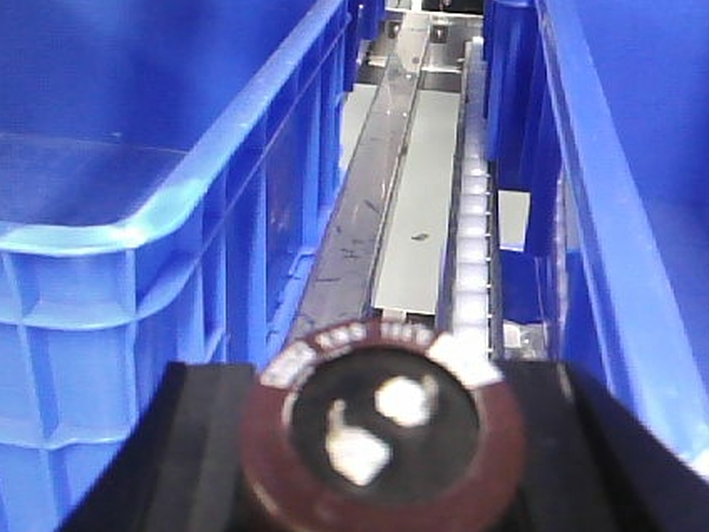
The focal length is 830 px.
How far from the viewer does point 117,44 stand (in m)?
0.62

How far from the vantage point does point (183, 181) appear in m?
0.27

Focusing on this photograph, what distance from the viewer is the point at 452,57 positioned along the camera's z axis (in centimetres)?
104.1

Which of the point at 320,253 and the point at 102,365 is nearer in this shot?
the point at 102,365

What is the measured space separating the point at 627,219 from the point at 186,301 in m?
0.15

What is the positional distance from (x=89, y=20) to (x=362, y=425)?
0.60 m

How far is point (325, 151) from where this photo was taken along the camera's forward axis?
551 millimetres

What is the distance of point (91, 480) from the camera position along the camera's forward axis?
293mm

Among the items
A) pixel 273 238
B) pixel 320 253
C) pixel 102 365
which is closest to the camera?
pixel 102 365

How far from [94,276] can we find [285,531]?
178 millimetres

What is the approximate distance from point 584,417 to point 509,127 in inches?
22.14

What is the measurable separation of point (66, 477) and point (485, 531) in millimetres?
242

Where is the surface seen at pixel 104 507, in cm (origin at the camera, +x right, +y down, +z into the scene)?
(-2.4, 2.3, 8.4)

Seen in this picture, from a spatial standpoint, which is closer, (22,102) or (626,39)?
(626,39)

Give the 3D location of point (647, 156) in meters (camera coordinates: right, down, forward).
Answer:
(0.212, -0.079, 0.593)

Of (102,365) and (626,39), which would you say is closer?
(102,365)

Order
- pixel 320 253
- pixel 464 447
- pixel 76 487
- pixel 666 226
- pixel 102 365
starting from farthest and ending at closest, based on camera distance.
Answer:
pixel 666 226 → pixel 320 253 → pixel 76 487 → pixel 102 365 → pixel 464 447

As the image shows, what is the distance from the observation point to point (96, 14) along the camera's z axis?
613 millimetres

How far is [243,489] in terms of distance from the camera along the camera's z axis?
8.6cm

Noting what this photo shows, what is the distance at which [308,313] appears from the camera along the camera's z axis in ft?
1.53

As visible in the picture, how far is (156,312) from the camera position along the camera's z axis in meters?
0.26

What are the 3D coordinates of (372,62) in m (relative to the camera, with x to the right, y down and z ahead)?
(0.021, -0.234, 0.940)

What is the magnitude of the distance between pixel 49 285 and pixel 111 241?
0.03 metres
